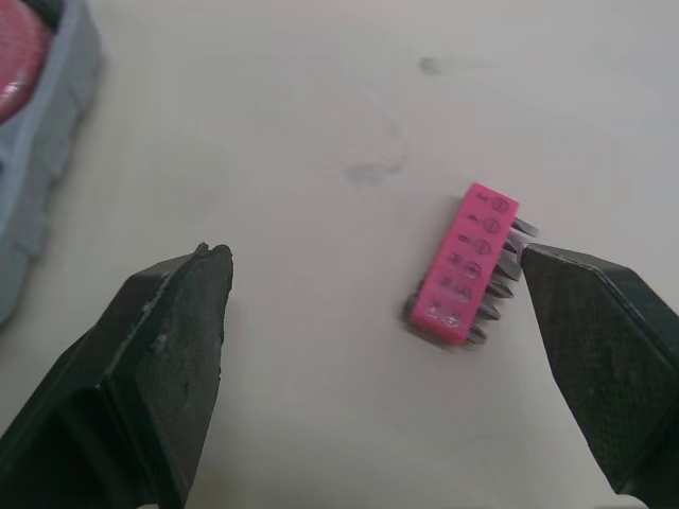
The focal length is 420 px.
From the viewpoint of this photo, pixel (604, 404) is 0.07 m away.
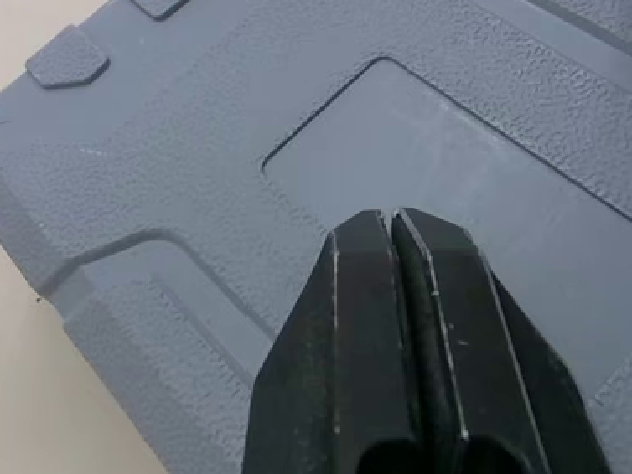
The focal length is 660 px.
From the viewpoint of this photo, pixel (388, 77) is 0.12 m away.
